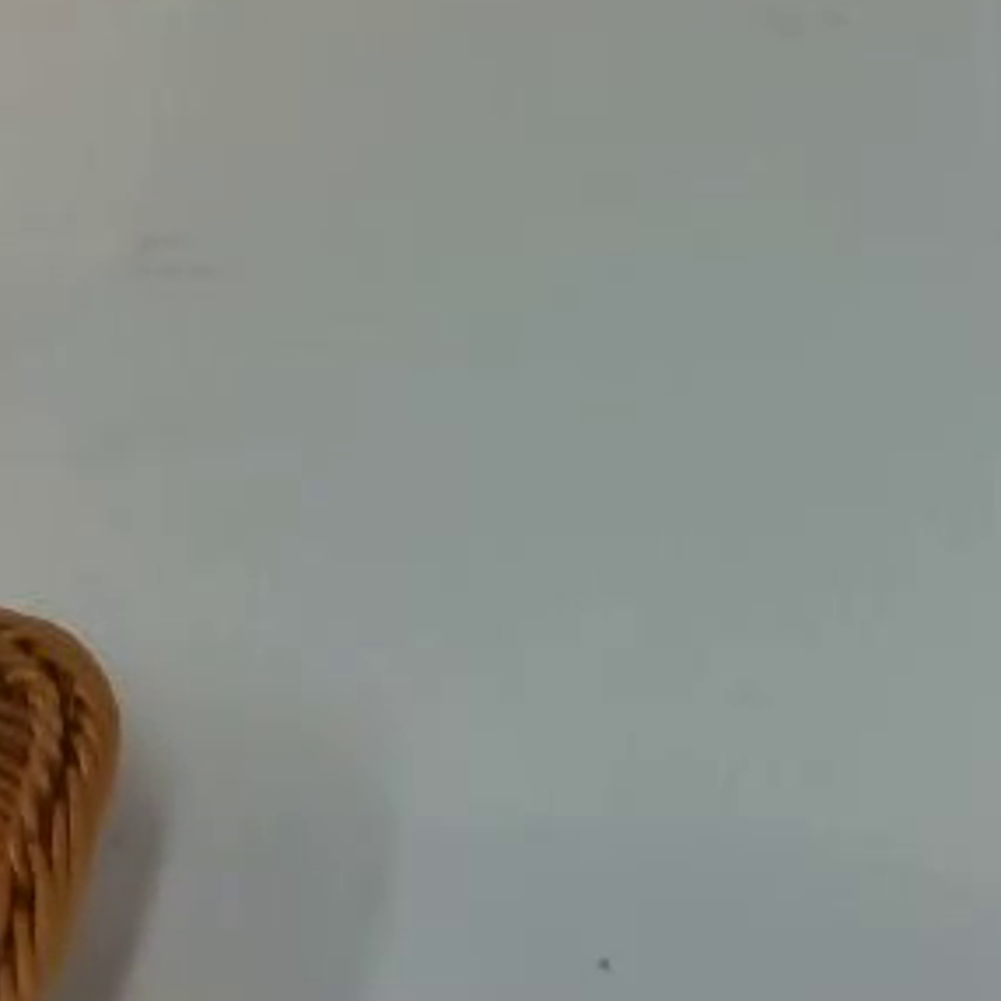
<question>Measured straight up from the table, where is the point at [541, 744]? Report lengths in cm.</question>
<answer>0.0</answer>
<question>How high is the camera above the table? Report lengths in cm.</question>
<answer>38.4</answer>
